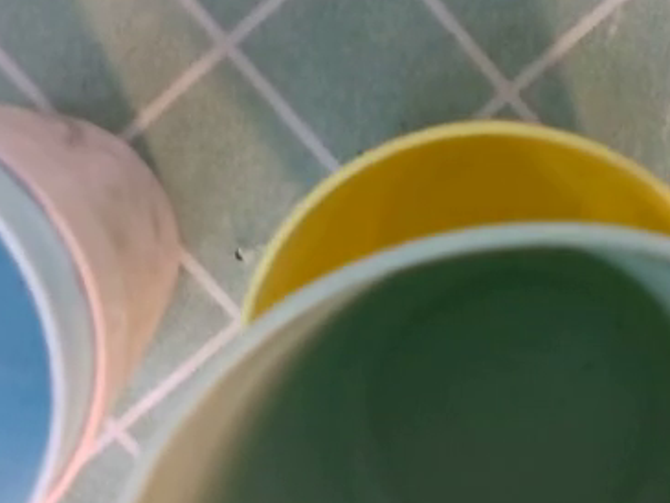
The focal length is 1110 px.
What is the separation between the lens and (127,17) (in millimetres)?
263

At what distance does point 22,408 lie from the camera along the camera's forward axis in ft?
0.788

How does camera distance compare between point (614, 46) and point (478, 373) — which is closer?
point (478, 373)

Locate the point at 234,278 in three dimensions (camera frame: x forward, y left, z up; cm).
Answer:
(27.2, 2.4, -0.6)

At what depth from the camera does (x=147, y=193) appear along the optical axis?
0.800ft

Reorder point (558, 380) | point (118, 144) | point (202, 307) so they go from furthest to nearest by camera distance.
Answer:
point (202, 307), point (118, 144), point (558, 380)

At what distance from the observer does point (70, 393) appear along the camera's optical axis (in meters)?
0.164

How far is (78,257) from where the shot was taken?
171mm

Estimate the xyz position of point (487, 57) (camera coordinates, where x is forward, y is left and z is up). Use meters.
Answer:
(0.256, -0.035, 0.045)

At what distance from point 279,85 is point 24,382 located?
8.8cm

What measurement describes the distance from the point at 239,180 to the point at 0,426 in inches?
3.04

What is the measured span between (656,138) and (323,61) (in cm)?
8.0

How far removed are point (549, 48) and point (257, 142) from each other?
0.237ft

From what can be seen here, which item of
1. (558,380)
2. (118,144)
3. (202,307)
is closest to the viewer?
(558,380)

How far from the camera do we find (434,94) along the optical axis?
0.848 feet

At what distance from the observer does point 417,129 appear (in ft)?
0.856

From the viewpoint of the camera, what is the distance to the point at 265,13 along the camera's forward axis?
0.260 meters

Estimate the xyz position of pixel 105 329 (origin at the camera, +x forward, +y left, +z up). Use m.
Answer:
(0.175, 0.035, -0.012)

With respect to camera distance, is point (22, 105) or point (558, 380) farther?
point (22, 105)

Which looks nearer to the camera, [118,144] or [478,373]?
[478,373]

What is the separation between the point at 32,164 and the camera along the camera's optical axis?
0.582 feet

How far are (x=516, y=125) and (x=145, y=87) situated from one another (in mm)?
99

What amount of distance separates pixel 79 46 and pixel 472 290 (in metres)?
0.112
